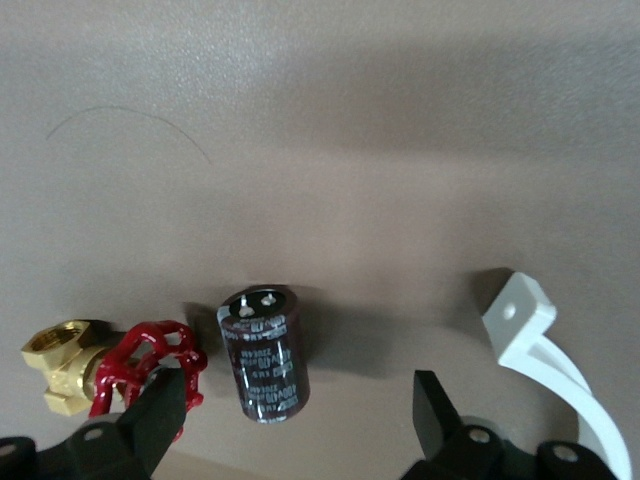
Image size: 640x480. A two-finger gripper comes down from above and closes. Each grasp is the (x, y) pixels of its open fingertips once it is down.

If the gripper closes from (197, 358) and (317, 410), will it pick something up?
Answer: No

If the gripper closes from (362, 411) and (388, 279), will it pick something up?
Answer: No

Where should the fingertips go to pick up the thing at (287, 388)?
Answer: [[221, 343], [335, 336]]

